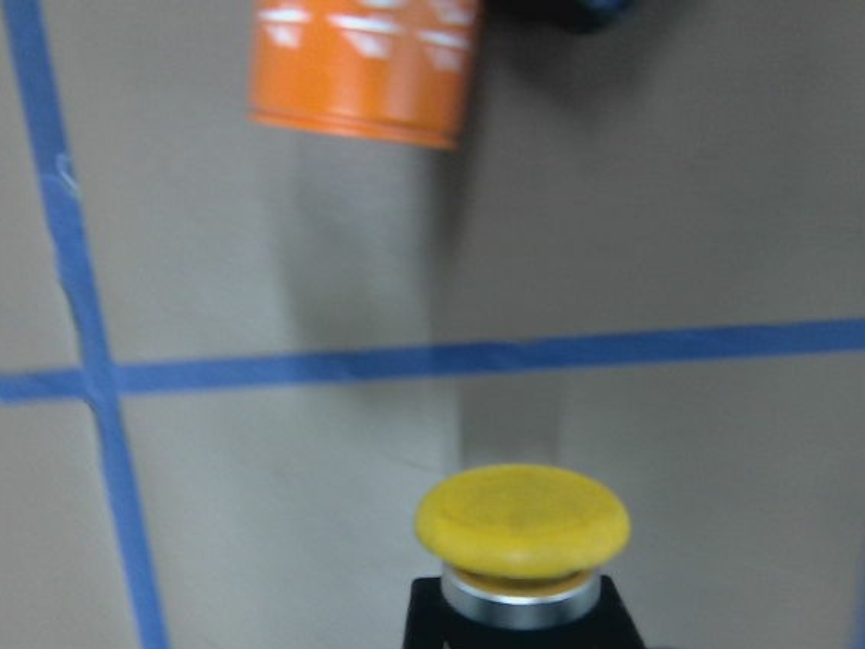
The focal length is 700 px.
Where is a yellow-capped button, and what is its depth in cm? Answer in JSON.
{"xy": [514, 520], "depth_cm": 13.7}
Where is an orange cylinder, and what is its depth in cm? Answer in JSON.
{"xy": [376, 69], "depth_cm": 13.8}
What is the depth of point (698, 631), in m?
0.24
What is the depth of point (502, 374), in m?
0.21
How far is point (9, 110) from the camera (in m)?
0.18
